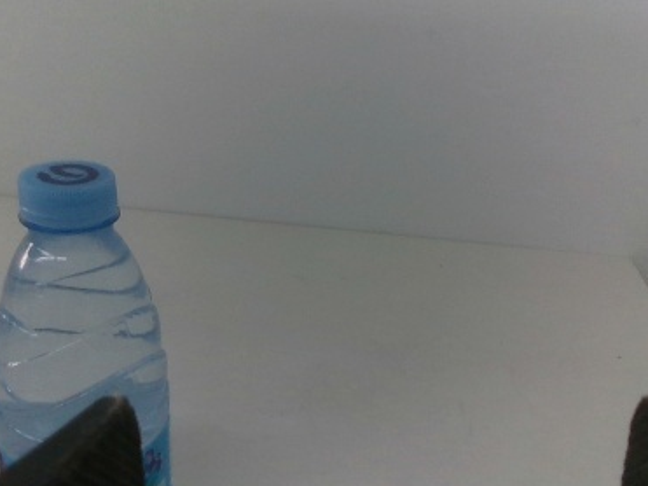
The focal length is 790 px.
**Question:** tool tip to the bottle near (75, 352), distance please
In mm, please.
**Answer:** 184 millimeters

